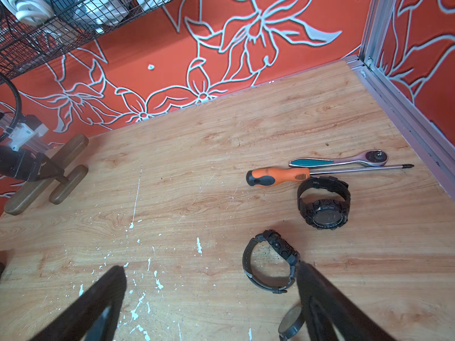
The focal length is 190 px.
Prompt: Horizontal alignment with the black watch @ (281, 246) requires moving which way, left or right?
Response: From what I can see, right.

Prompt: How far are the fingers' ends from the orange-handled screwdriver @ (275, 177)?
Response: Around 27.6 cm to the orange-handled screwdriver @ (275, 177).

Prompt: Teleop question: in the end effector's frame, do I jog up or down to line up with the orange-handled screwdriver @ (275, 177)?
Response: The gripper should go down.

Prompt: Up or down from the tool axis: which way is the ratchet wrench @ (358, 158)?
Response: Shift down.

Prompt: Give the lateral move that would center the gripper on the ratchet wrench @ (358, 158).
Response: Around 25.4 cm to the right.

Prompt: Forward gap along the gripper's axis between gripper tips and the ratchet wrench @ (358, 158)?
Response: Roughly 24.4 cm ahead of the tips.

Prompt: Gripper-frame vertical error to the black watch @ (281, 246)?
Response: It's 11.6 cm down in the gripper's frame.

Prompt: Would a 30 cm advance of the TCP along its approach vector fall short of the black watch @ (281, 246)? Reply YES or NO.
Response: NO

